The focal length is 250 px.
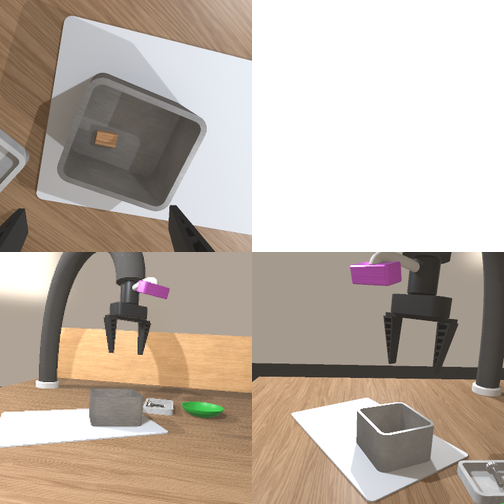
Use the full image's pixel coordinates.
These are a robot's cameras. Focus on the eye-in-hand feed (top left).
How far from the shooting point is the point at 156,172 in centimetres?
29.9

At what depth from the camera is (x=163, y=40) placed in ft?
0.892

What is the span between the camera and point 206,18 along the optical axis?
0.893 feet

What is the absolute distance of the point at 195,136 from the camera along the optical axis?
0.239m

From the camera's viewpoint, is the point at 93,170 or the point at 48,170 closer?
the point at 93,170

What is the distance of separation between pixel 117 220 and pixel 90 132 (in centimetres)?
13.0

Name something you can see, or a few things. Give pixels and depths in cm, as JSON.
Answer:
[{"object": "block", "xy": [106, 138], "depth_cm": 28.5}, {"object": "bin", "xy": [139, 146], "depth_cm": 30.0}]

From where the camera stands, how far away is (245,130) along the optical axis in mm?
308

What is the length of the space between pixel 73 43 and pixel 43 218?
0.730 feet

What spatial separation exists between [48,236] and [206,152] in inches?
9.22

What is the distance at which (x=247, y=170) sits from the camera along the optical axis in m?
0.324

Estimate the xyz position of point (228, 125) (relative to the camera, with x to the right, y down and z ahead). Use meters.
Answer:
(0.124, 0.000, 0.305)

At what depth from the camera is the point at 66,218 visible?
1.066 feet

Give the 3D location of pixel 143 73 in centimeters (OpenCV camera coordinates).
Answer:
(1.9, -5.9, 28.0)

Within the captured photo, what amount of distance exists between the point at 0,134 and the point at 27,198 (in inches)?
3.54

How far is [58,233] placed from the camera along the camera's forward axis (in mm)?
330

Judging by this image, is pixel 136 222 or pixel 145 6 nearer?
pixel 145 6

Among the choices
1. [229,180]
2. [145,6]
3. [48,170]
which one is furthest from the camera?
[229,180]
